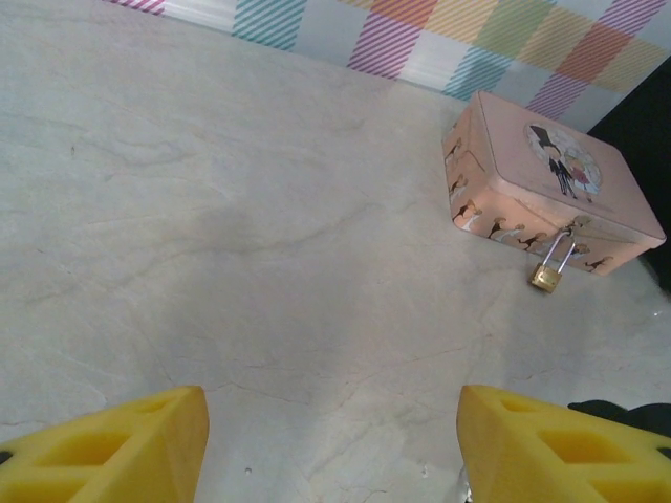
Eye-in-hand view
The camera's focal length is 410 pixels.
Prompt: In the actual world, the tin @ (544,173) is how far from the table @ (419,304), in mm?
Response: My estimate is 220 mm.

